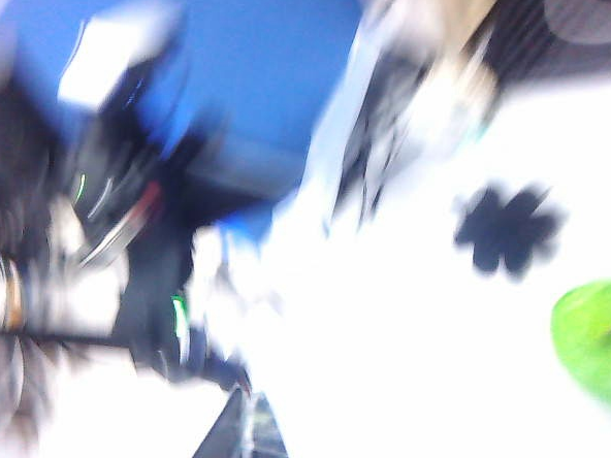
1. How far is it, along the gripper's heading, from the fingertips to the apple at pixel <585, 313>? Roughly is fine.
approx. 14 cm
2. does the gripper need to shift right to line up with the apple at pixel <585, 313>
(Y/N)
Y
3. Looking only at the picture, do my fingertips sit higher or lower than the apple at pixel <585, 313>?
lower
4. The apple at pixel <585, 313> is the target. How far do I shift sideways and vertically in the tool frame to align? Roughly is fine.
right by 17 cm / down by 11 cm
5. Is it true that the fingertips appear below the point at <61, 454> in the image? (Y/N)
N
